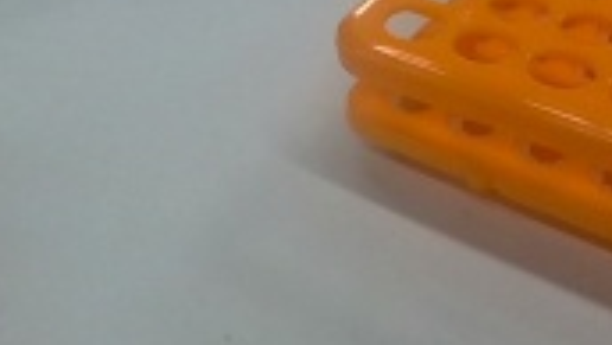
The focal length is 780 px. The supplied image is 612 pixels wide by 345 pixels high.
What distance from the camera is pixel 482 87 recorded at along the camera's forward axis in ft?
0.683

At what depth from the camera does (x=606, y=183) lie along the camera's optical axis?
21.1 centimetres

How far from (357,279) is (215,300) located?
0.134 feet

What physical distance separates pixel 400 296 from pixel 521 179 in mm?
48

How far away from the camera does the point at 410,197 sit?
9.61 inches

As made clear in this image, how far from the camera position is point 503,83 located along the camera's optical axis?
0.207 m

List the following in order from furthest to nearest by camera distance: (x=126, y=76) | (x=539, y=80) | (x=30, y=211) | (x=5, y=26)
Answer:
(x=5, y=26) > (x=126, y=76) > (x=30, y=211) > (x=539, y=80)

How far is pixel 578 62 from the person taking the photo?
213mm

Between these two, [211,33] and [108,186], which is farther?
[211,33]

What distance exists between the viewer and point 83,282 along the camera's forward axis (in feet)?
0.738

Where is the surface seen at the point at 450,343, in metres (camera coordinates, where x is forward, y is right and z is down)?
(0.205, 0.038, 0.045)

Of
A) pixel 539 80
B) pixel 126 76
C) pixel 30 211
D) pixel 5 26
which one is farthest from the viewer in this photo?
pixel 5 26

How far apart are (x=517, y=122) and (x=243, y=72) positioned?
4.80 inches

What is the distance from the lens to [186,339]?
20.9 centimetres

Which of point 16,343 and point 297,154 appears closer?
point 16,343

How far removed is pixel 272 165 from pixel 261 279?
0.048 metres

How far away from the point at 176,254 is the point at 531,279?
104mm

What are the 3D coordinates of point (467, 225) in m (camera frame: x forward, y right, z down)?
(0.234, 0.049, 0.016)

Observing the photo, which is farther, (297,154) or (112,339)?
(297,154)

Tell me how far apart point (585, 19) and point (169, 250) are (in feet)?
0.461

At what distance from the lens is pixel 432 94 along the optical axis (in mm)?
219

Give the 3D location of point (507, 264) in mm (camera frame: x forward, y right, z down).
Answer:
(223, 58, 27)

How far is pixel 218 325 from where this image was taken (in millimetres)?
212
